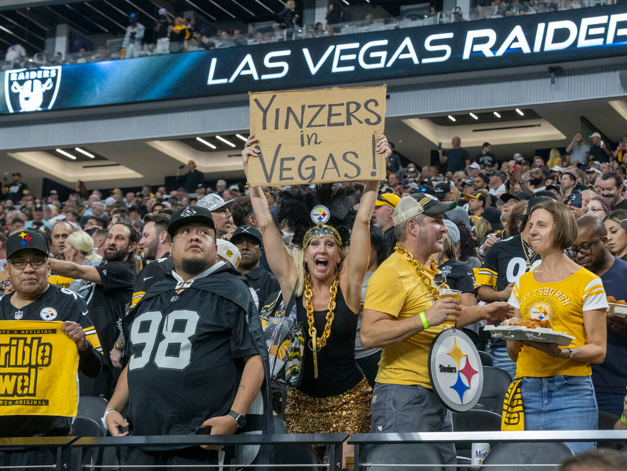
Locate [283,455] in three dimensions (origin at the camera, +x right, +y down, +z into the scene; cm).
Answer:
(-13, 94, 364)

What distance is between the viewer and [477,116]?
865 inches

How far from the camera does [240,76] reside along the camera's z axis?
69.0ft

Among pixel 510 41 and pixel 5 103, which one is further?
pixel 5 103

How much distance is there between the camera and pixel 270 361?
4.19 metres

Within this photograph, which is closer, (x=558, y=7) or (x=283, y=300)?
(x=283, y=300)

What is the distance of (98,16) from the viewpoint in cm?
2800

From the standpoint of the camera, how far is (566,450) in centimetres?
285

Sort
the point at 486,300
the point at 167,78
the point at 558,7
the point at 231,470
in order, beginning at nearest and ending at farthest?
1. the point at 231,470
2. the point at 486,300
3. the point at 558,7
4. the point at 167,78

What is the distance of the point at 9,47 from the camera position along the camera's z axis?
28995mm

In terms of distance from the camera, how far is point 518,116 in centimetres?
2176

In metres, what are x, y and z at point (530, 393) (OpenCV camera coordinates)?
(0.94, 0.69, 3.69)

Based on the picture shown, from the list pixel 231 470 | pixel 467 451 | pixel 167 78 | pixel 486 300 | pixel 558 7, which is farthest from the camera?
pixel 167 78

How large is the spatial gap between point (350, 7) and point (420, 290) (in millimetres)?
22684

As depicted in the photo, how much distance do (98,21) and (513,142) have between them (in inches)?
575

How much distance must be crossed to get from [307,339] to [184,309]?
680 mm

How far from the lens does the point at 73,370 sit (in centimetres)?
435

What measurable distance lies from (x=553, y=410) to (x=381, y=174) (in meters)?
1.46

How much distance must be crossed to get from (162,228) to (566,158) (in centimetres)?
1144

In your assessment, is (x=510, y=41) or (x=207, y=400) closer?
(x=207, y=400)

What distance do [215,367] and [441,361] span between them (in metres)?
0.99

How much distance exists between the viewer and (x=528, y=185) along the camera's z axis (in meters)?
12.1

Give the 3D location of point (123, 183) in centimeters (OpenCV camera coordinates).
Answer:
(-619, -168, 2783)
